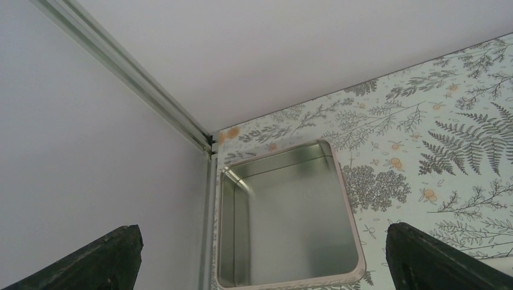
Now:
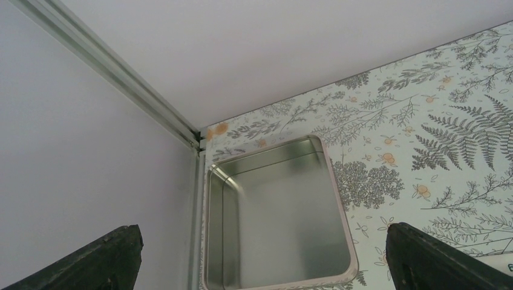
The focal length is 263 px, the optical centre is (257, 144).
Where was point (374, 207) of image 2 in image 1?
[382, 210]
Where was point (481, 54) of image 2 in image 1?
[487, 62]
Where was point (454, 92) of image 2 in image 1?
[460, 99]
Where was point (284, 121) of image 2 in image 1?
[294, 126]
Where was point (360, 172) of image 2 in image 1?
[368, 176]
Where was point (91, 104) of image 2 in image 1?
[112, 108]
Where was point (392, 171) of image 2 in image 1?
[400, 176]
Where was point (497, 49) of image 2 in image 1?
[504, 58]
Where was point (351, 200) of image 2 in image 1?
[359, 203]
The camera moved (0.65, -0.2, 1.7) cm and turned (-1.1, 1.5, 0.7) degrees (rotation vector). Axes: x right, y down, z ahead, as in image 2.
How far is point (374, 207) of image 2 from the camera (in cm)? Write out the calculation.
Same point in image 1: (382, 210)
Lens distortion: small
Corrected for the turn = (382, 210) rotated by (1.1, -1.5, -0.7) degrees = (374, 202)
Parallax in y = 202 - 207 = -5 px, too small to triangulate
Depth ~ 33.3 cm
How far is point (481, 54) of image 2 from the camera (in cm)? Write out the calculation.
Same point in image 1: (487, 62)
Lens distortion: small
Corrected for the turn = (487, 62) rotated by (1.1, -1.5, -0.7) degrees = (475, 56)
Parallax in x = 475 - 481 = -6 px, too small to triangulate
Depth ~ 37.9 cm
